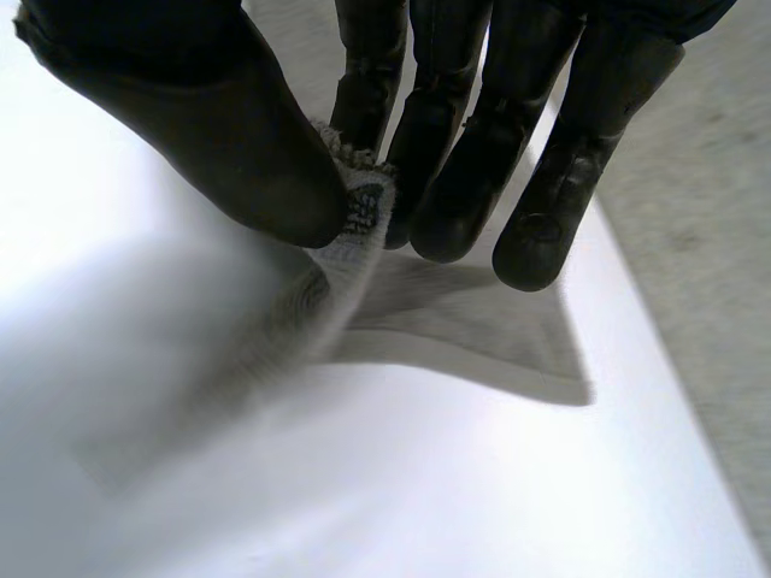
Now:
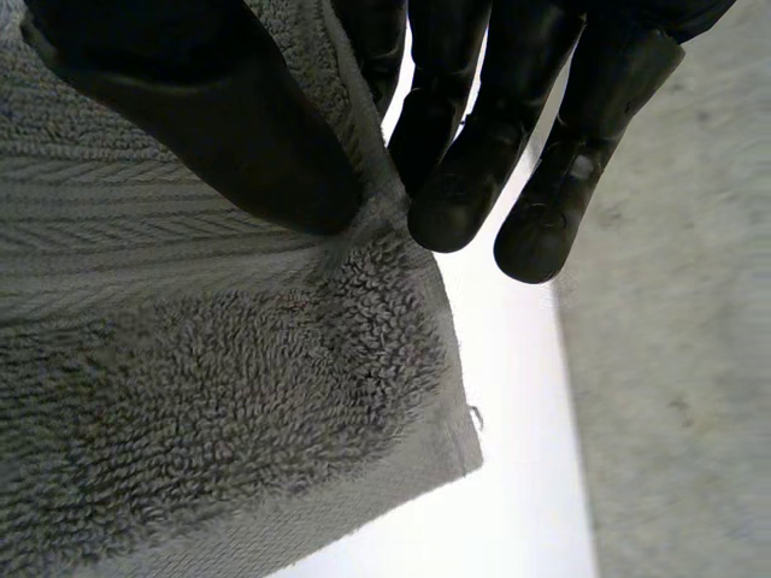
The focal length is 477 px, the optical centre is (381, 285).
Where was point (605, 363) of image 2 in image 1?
[717, 373]
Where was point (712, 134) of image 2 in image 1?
[762, 151]
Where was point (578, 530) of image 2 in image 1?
[738, 541]
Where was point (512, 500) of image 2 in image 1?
[663, 517]
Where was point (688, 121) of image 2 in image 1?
[735, 144]
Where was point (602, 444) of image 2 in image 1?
[738, 452]
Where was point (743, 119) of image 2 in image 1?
out of view
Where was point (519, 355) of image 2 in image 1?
[634, 384]
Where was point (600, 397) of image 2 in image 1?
[722, 407]
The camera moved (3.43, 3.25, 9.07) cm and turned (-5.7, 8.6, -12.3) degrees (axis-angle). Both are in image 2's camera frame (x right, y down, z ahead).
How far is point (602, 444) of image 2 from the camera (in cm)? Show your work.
Same point in image 1: (738, 452)
Lens distortion: small
Without the rotation = (738, 452) rotated by (5.7, -8.6, 12.3) degrees = (595, 445)
Parallax in x = 595 - 602 = -7 px, too small to triangulate
Depth ≈ 51.9 cm
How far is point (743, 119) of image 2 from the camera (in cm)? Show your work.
Same point in image 1: out of view, so can't triangulate
Depth ≈ 43.4 cm
